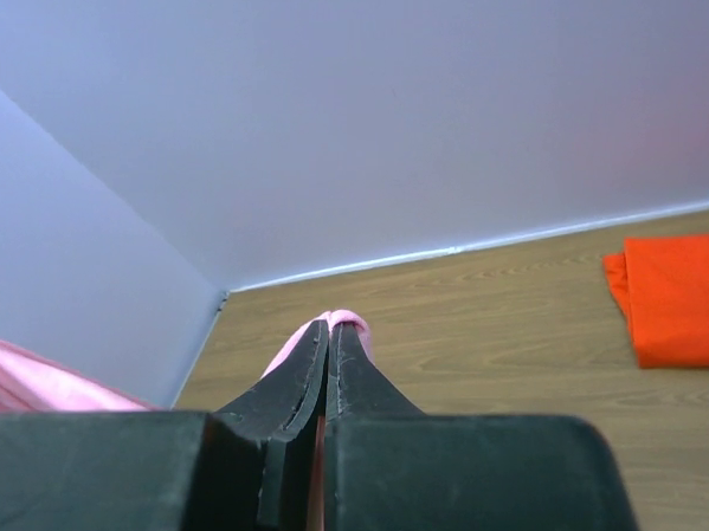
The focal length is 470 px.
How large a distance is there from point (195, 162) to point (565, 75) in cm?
63.5

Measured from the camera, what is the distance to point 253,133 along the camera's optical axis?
79.3cm

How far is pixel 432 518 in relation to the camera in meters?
0.029

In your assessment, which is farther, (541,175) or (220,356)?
(220,356)

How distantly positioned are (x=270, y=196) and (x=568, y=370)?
1.950ft

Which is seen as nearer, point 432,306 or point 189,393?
point 432,306

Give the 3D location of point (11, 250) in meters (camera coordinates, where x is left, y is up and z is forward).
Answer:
(0.607, 0.027, 0.811)

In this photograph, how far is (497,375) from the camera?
2.155ft

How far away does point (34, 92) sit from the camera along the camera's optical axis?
0.839 m

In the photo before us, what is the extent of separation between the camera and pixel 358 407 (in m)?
0.078

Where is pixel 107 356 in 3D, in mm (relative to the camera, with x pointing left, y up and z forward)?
(497, -183, 925)

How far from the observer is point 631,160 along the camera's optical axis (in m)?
0.670

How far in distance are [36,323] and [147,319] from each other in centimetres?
22.6

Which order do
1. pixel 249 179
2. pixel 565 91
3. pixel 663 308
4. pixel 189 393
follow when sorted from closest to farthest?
pixel 663 308, pixel 565 91, pixel 249 179, pixel 189 393

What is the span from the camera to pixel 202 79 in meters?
0.737

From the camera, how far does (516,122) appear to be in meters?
0.669

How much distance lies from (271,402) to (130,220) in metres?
1.066

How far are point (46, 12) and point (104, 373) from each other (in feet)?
2.096

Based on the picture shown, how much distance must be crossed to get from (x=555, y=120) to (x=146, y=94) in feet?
2.143

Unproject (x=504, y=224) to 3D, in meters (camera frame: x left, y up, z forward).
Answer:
(-0.261, 0.072, 0.814)

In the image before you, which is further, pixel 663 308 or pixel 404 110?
pixel 404 110

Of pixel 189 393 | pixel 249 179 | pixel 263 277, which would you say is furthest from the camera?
pixel 263 277

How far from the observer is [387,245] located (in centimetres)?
92.7
